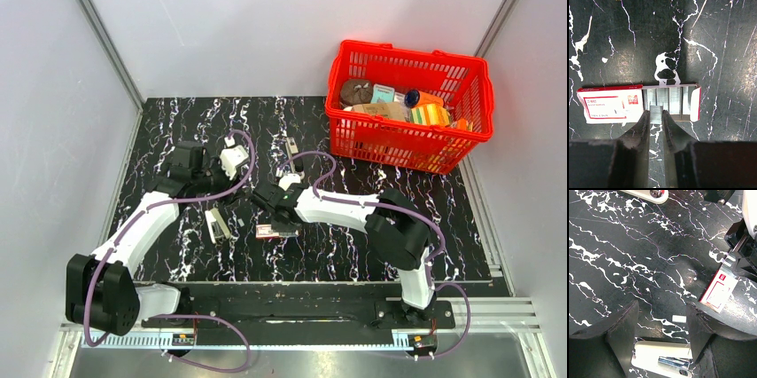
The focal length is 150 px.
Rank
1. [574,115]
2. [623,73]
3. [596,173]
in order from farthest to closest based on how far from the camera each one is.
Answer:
[574,115], [623,73], [596,173]

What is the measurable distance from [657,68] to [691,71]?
0.03 meters

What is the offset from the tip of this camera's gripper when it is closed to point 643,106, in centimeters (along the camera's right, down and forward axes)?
(-1.5, -0.8, 1.1)

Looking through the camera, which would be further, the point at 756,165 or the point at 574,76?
the point at 574,76

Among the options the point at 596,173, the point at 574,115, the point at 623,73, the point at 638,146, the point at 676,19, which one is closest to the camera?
the point at 596,173

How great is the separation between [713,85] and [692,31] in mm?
57

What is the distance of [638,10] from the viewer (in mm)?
131

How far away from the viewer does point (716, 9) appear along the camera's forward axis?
0.13 m

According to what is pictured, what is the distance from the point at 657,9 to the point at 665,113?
0.09 meters

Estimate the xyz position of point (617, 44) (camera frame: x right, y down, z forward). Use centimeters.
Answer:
(-4.3, -4.6, 14.3)

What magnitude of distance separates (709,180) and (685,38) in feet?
0.42

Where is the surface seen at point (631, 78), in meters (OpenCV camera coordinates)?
(-0.032, -0.016, 0.156)

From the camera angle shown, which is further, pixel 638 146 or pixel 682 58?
pixel 682 58

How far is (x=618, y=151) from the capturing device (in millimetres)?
38

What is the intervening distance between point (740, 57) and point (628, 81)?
11.0cm

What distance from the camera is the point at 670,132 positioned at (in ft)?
0.30

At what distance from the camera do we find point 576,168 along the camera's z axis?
1.17 inches

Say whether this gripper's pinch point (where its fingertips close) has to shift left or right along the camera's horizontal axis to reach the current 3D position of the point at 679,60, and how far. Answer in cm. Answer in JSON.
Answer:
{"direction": "right", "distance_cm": 2.1}

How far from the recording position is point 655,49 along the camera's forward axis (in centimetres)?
14.4

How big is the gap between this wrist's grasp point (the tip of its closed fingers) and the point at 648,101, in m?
0.02

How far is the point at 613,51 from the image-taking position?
0.478 ft

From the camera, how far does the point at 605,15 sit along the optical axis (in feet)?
0.44

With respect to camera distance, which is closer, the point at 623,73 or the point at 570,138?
the point at 623,73

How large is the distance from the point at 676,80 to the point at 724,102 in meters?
0.06

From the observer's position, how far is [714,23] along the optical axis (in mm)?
133

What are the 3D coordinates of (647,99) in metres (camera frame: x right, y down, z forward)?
(-0.016, 0.006, 0.158)

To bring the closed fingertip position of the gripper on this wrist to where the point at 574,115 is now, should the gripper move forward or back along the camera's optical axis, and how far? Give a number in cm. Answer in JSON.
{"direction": "forward", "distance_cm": 3.0}
